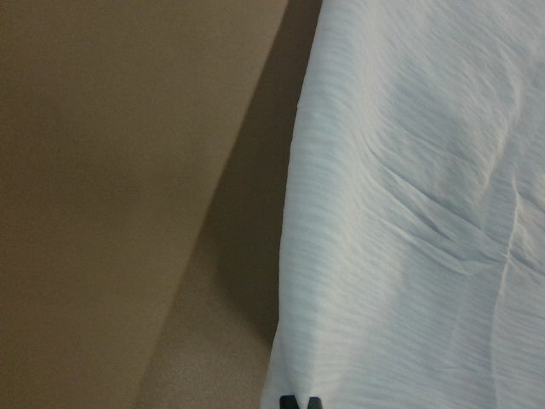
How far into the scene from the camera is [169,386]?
20.3 cm

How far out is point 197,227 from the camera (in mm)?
202

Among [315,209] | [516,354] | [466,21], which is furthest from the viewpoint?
[516,354]

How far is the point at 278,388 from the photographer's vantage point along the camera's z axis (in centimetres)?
16.0

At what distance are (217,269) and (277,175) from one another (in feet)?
0.20

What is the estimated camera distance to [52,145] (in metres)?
0.18

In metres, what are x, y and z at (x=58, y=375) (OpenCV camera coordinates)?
(-0.100, 0.079, 0.184)

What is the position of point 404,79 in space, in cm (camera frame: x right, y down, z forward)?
(8.0, -7.7, 23.9)

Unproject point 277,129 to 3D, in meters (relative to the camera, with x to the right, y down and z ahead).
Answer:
(0.002, -0.042, 0.214)

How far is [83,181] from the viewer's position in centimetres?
18.3

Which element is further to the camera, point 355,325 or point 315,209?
point 355,325

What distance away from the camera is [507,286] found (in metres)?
0.28

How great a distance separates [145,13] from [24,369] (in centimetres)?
17.5

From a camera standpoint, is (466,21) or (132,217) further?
(466,21)

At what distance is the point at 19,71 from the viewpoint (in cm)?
17.2

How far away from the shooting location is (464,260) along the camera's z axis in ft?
0.86

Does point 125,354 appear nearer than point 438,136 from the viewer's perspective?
Yes

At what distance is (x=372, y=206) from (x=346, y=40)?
0.306 ft

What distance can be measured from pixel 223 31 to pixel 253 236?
0.11 metres

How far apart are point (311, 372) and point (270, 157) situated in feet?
0.36

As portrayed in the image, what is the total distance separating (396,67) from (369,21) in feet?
0.11

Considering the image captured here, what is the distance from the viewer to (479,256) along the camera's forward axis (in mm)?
266

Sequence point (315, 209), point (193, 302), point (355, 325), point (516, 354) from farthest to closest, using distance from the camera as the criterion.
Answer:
1. point (516, 354)
2. point (355, 325)
3. point (193, 302)
4. point (315, 209)
